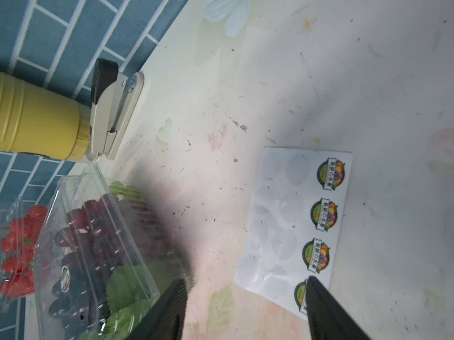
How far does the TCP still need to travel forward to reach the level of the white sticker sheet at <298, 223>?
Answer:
Around 0.063 m
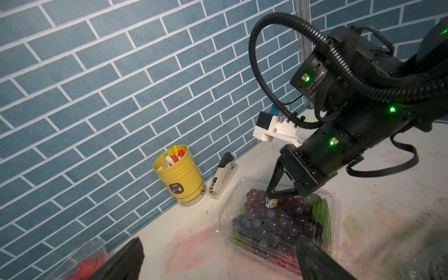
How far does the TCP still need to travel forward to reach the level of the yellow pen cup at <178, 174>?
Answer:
Around 0.296 m
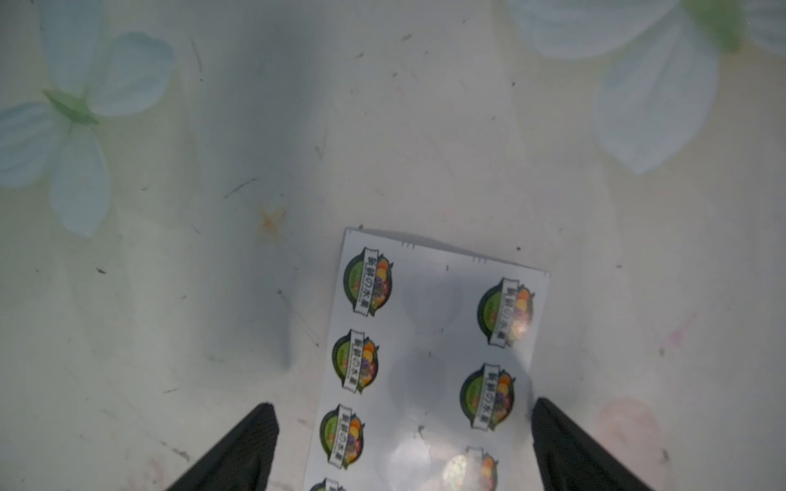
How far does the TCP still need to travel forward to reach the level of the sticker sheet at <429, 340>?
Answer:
Around 0.018 m
